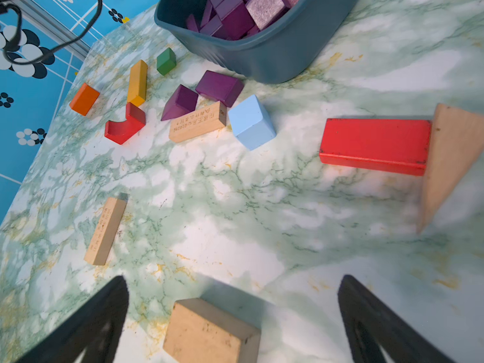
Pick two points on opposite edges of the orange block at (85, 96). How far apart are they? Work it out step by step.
Real size ≈ 5.8 cm
Endpoints: (76, 112), (91, 88)
Size in the image = √((91 - 76)² + (112 - 88)²) = 28 px
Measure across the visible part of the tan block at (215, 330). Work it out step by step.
Real size ≈ 6.4 cm
Endpoints: (167, 330), (259, 330)
Size in the image = 259 - 167 = 92 px
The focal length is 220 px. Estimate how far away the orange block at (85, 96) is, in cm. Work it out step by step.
Depth = focal length · real size / size in the image = 220 · 5.8 / 28 = 45.6 cm
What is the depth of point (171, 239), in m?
0.22
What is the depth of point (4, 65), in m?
0.56
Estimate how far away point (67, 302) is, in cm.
26.6
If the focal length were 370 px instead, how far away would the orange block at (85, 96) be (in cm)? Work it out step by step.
Depth = focal length · real size / size in the image = 370 · 5.8 / 28 = 76.6 cm
